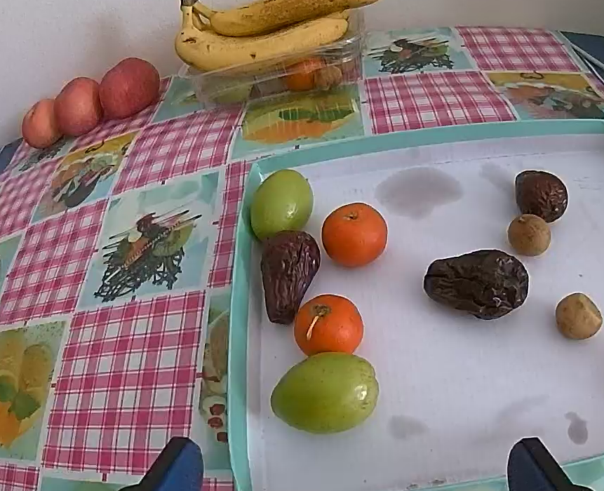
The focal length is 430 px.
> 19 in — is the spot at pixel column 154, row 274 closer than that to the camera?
yes
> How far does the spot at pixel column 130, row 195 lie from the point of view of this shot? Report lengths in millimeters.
The spot at pixel column 130, row 195 sits about 376 mm away.
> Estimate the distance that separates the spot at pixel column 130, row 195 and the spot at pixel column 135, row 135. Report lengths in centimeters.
11.6 cm or so.
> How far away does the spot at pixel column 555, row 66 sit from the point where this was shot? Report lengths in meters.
That's 0.388 m.
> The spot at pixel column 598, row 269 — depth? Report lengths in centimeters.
Around 22.0 cm.
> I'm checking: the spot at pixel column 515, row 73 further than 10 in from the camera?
yes
